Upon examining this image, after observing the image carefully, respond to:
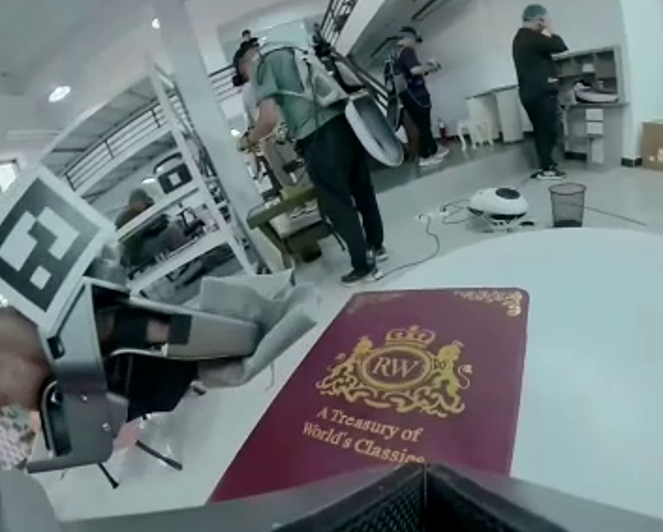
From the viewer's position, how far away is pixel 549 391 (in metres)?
0.135

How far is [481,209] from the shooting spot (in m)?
1.754

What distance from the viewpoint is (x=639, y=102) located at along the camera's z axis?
1.617 m

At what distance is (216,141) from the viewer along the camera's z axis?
2.460m

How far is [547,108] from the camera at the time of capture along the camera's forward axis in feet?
6.897

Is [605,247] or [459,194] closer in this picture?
[605,247]

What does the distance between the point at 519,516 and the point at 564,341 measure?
6.83 inches

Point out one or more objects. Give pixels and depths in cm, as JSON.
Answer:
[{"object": "book", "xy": [384, 380], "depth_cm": 15.5}]

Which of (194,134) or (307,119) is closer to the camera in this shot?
(307,119)

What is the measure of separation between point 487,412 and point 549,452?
0.060 metres

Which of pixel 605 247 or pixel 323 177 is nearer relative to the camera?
pixel 605 247

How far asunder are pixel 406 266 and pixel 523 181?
1.726 meters

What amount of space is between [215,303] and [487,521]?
8.73 inches

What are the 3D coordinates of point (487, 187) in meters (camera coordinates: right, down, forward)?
(1.611, -0.922, 2.783)

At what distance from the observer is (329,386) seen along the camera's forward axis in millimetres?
173

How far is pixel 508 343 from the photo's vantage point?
133mm

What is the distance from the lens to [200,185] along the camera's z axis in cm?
209.8

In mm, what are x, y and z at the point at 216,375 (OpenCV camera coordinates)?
(-91, 79, 214)
